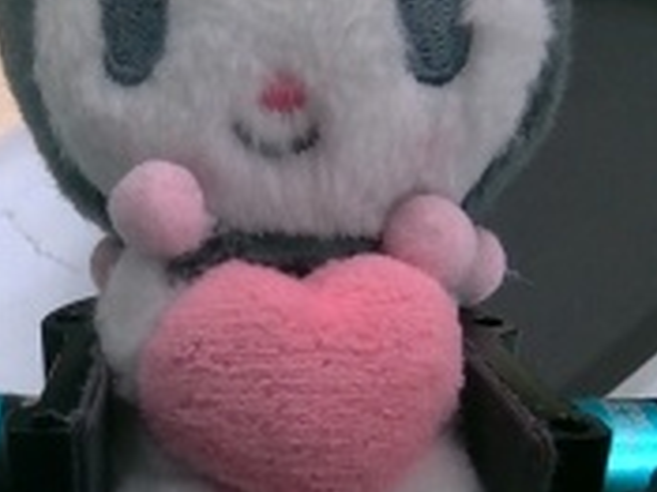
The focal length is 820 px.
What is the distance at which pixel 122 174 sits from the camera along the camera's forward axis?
8.6cm

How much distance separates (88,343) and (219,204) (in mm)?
22

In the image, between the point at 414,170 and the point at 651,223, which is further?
the point at 651,223

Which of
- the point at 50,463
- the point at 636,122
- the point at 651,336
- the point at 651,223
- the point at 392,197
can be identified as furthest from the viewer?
the point at 636,122

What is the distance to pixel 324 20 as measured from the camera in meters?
0.082

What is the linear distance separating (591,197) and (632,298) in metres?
0.041

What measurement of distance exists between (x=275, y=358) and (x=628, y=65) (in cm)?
30.3

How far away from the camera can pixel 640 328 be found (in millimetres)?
274

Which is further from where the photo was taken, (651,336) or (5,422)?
(651,336)

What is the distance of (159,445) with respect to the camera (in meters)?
0.082

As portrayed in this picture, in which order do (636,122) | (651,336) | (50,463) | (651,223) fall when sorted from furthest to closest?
(636,122)
(651,223)
(651,336)
(50,463)

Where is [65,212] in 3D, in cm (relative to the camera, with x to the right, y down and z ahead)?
(-9.2, -1.2, 27.6)

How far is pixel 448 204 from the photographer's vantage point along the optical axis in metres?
0.092

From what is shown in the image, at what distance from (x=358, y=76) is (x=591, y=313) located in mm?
214

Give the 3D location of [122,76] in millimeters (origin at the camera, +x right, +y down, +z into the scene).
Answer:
(-21, -17, 82)

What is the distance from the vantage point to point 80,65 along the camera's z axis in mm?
82

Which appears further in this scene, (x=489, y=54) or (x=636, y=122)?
(x=636, y=122)

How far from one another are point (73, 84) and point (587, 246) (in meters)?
0.239

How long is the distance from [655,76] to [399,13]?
287 millimetres

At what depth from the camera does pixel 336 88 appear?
8.4cm

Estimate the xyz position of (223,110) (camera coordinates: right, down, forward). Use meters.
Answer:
(-0.011, -0.014, 0.084)

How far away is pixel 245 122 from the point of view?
0.084 m

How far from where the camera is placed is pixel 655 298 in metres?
0.285
